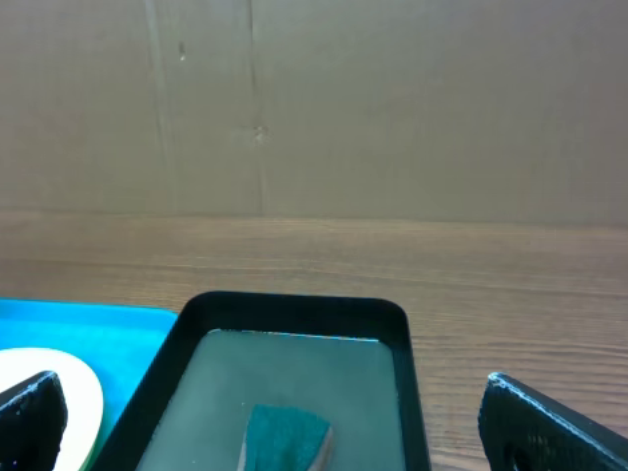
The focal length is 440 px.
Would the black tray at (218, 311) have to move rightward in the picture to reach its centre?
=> Yes
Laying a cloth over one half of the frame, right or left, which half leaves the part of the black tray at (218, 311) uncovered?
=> Right
